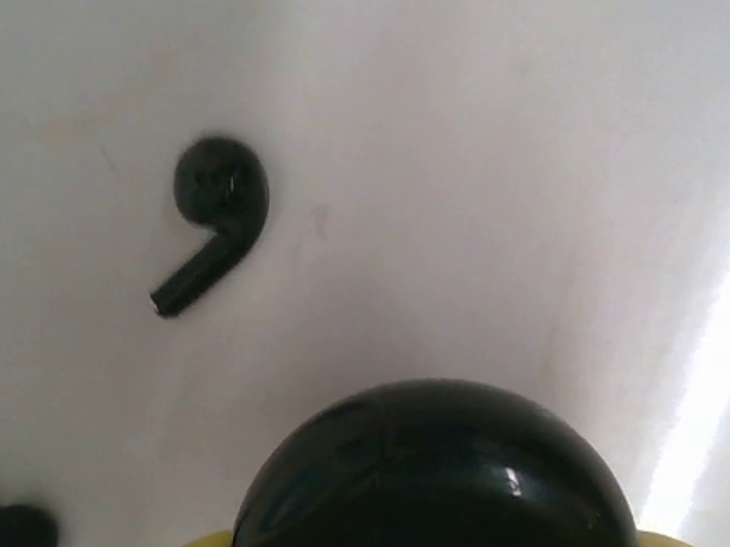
camera to the table @ [563, 119] distance pls
I need it in meters.
0.111 meters

Need depth of the black case @ [437, 506] from the camera. I need it in meters.
0.068 meters

What is the depth value of point [306, 282]? I need it in meters.
0.120 meters

does point [544, 482] exceed 0.14 meters in distance from the camera
Write 1 for yes and 0 for no.
0

How far is point [706, 64] from where the picture was taken? I need it in meters.
0.107 meters

What distance separates point [649, 333] from the camera? I need it in meters.
0.113 meters

Estimate depth: point [206, 446]. I need it in meters.
0.127 meters

From where this photo was taken, how far away is point [325, 264]? I need it in meters.
0.119 meters

